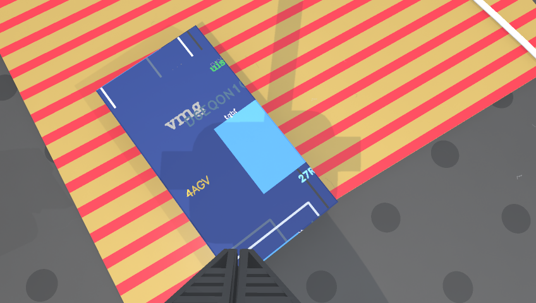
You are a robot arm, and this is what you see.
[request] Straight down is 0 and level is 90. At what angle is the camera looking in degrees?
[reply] 14°.
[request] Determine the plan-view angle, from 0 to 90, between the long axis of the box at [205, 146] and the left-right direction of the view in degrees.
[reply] 52°.
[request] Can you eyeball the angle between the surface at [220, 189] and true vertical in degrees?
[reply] 90°.
